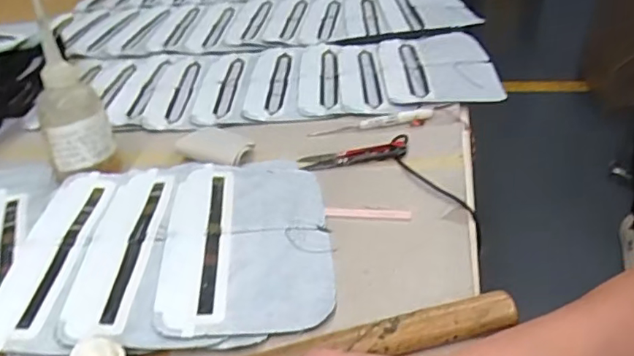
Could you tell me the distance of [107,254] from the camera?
432mm

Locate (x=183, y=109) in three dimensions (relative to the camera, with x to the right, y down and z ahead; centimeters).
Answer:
(-16.0, -8.2, 64.2)

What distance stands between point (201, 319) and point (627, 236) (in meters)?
1.329

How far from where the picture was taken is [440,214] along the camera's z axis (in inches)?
17.60

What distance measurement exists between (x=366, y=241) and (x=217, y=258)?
12.0cm

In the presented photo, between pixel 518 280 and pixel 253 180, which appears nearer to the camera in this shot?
pixel 253 180

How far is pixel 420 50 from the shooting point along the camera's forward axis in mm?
700

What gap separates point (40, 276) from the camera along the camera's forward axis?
411mm

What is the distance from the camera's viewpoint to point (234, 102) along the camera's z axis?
2.124 ft

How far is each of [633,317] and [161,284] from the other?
0.994ft

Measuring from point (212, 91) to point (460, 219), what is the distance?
14.66 inches

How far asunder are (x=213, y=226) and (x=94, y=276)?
0.099 meters

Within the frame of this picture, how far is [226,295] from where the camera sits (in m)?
0.390

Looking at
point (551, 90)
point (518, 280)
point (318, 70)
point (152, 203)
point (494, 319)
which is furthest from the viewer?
point (551, 90)

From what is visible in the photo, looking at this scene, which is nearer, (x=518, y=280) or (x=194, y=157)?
(x=194, y=157)

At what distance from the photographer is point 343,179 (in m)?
0.503

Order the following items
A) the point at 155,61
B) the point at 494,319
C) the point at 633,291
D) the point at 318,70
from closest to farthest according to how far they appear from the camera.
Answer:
1. the point at 633,291
2. the point at 494,319
3. the point at 318,70
4. the point at 155,61

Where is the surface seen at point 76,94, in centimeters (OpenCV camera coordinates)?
(-23.1, -8.0, 51.1)

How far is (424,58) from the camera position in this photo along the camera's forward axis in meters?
0.682

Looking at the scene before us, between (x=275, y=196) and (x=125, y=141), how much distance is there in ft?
0.748

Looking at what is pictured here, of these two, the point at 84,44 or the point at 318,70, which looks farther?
the point at 84,44

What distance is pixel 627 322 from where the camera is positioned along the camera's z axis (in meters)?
0.293

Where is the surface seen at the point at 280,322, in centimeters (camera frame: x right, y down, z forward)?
(-2.5, 9.9, 36.8)
